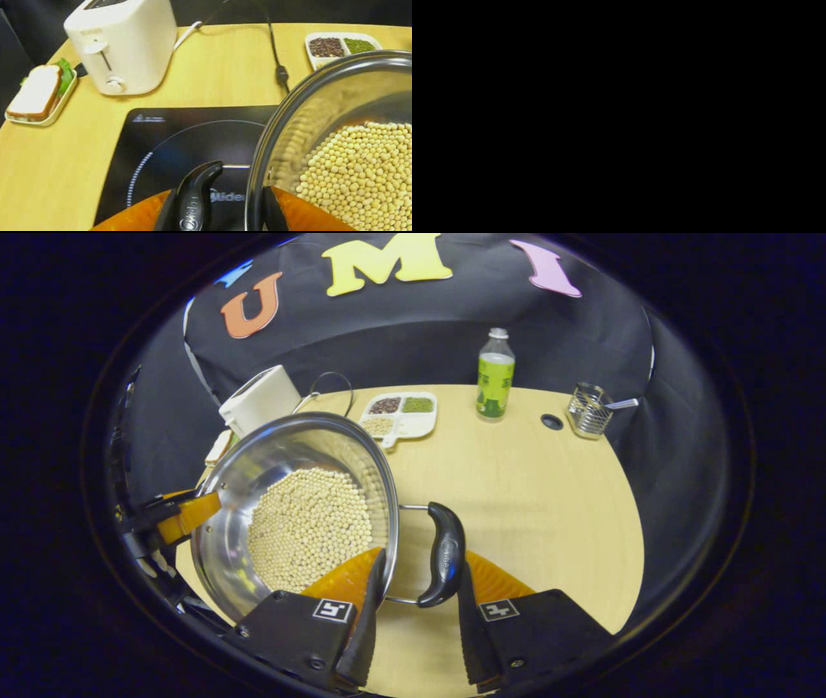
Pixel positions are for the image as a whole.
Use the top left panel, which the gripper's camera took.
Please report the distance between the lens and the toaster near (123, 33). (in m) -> 0.306 m.
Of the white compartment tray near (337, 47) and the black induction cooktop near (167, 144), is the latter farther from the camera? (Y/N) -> N.
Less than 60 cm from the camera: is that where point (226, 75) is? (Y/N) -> Y.
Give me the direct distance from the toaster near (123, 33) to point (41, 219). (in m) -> 0.313 m.
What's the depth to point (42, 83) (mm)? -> 384 mm.
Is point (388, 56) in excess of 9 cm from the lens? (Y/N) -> Y.
